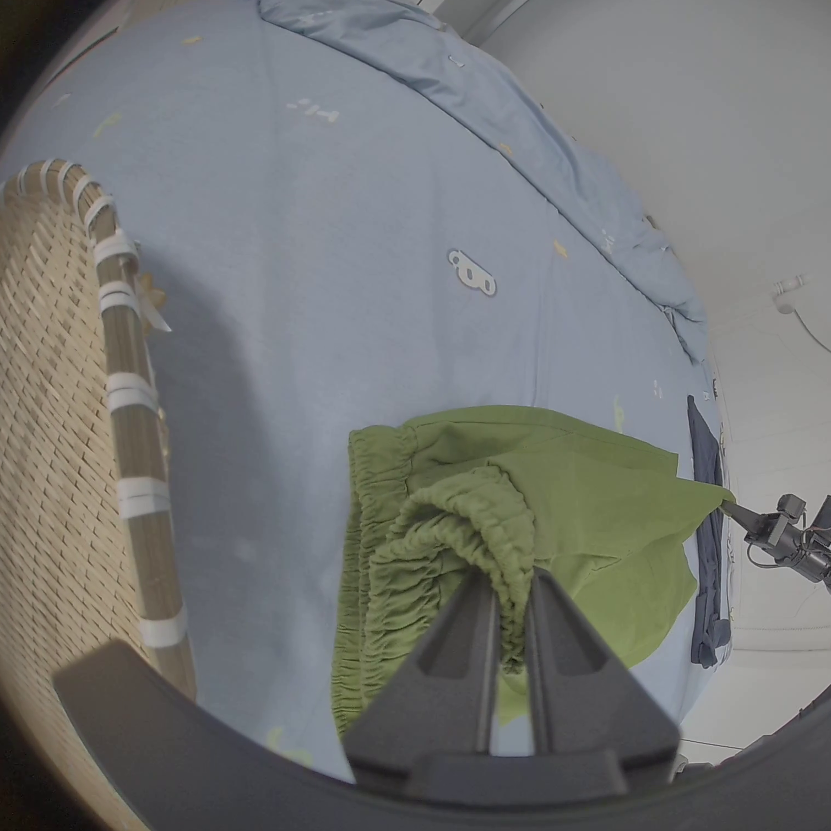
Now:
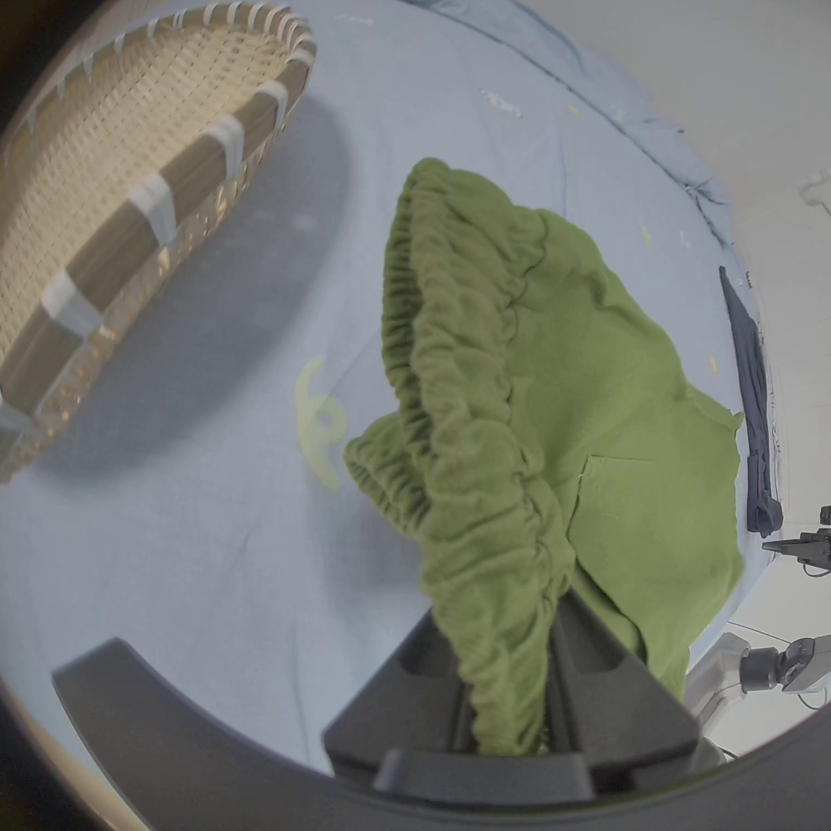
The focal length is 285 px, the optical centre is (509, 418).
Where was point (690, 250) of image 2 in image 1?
[662, 398]
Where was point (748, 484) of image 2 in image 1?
[694, 621]
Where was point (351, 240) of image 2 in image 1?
[274, 607]
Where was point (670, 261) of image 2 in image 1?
[639, 435]
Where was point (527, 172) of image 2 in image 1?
[489, 403]
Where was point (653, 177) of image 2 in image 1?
[634, 315]
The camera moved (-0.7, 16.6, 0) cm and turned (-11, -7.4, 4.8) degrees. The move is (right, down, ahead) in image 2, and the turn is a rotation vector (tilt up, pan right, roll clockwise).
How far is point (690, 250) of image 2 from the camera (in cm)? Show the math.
In image 1: (662, 398)
Lens distortion: too large to triangulate
Depth by eye ≈ 43.7 cm
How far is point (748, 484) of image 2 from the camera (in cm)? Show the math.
In image 1: (694, 621)
Lens distortion: too large to triangulate
Depth by eye ≈ 46.0 cm
